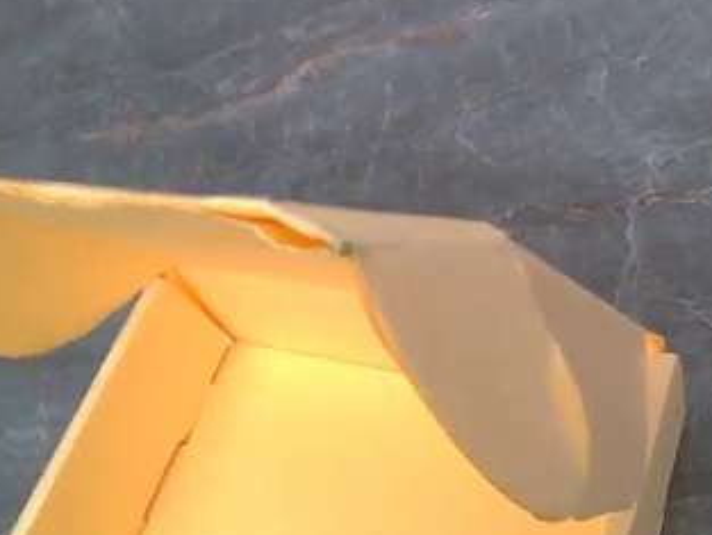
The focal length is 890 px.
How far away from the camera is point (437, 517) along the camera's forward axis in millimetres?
236

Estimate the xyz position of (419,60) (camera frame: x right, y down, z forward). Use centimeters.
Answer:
(2.5, -7.9, 33.8)

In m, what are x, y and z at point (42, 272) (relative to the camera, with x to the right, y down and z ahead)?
(-0.072, 0.001, 0.215)

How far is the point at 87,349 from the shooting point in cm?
32.4

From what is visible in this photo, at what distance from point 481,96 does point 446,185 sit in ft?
0.130

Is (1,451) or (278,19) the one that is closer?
(1,451)

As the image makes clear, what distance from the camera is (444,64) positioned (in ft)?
1.087

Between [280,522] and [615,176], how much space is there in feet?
0.475

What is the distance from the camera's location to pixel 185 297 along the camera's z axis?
27.5 centimetres

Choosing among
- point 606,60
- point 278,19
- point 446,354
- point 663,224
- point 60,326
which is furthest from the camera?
point 278,19

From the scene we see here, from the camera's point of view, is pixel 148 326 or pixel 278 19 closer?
pixel 148 326

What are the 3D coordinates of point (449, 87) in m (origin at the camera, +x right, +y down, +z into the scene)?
(0.034, -0.066, 0.323)

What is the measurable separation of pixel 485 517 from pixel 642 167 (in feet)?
0.390

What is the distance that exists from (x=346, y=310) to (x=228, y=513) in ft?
0.233

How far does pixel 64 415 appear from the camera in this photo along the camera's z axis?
12.28 inches

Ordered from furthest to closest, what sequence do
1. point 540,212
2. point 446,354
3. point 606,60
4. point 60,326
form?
point 606,60 → point 540,212 → point 60,326 → point 446,354

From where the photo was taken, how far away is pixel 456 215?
0.953 ft

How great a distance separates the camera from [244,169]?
0.343 m

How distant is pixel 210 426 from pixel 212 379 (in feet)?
0.053

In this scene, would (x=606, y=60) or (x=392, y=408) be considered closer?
(x=392, y=408)

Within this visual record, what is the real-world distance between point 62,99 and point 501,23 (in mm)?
205

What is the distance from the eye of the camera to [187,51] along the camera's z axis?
0.399 m

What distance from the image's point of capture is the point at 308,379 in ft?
0.910
